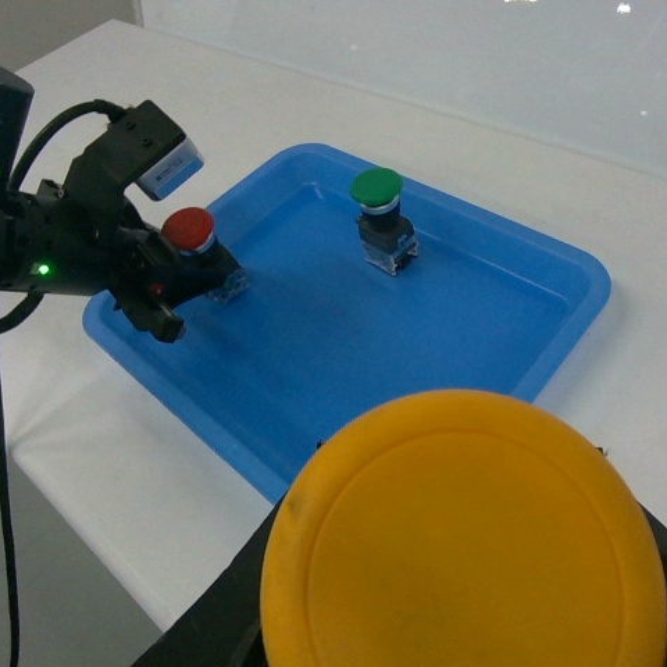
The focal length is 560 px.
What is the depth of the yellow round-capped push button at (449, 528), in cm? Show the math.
Actual span ≈ 4.4 cm
Edge pixels: (273, 528), (649, 528)
Span in pixels = 649 - 273 = 376 px
Depth = focal length · actual span / span in pixels = 560 · 4.4 / 376 = 6.6 cm
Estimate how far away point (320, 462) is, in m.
0.066
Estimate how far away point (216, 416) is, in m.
0.378
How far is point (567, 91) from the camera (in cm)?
49.5
